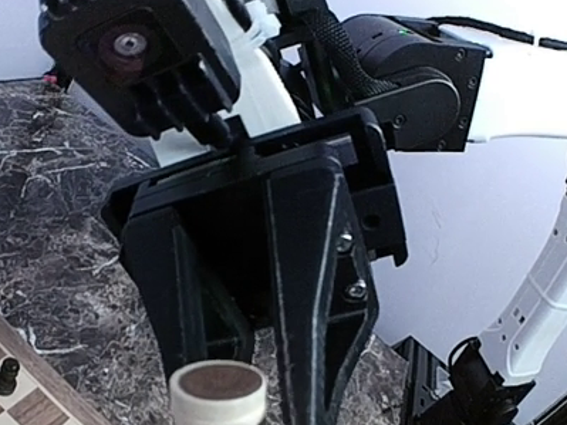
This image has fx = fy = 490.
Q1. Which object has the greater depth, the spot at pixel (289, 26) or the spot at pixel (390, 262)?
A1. spot at pixel (390, 262)

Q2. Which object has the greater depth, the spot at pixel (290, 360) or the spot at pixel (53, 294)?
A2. spot at pixel (53, 294)

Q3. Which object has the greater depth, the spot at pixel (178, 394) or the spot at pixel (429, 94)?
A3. spot at pixel (429, 94)

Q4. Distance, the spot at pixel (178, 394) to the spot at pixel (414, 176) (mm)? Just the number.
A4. 643

